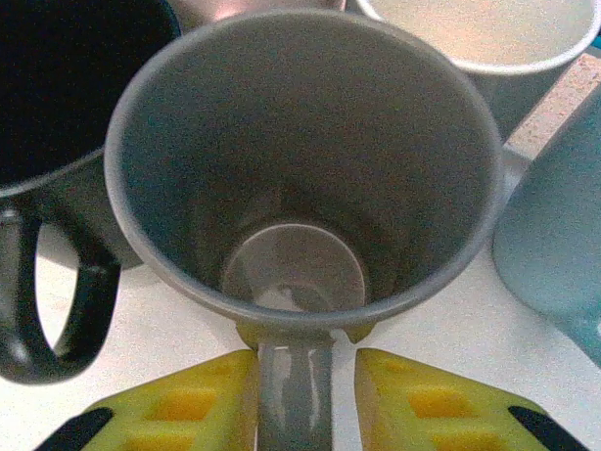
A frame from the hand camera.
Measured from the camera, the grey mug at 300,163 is 0.13m away.
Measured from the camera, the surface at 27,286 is 0.09m away.
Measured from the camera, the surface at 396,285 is 0.12m away.
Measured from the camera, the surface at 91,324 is 0.12m away.
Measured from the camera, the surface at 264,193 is 0.14m away.
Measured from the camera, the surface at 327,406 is 0.08m away.
